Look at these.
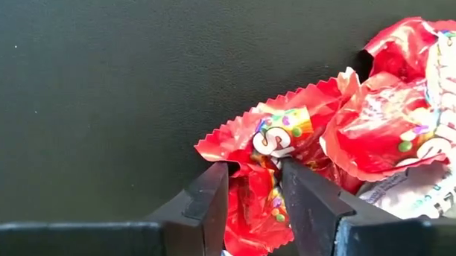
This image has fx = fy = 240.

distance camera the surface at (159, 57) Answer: approx. 9.8 centimeters
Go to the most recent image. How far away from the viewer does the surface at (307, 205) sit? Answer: approx. 7.6 centimeters
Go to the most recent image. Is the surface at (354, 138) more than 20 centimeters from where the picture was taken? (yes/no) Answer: no
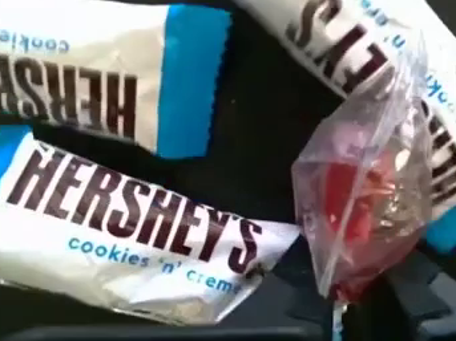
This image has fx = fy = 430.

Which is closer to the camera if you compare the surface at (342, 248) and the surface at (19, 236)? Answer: the surface at (342, 248)
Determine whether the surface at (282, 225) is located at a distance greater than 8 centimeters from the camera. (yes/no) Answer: yes
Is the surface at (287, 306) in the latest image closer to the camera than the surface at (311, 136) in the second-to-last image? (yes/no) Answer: yes
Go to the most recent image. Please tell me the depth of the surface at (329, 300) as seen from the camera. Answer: approx. 6.5 centimeters
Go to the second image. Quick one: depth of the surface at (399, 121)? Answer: approx. 7.1 centimeters
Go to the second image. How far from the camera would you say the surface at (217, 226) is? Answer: approx. 9.9 centimeters
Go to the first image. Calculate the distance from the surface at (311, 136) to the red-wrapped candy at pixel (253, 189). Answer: approx. 3.1 centimeters
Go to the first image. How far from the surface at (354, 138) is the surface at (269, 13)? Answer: approx. 5.8 centimeters
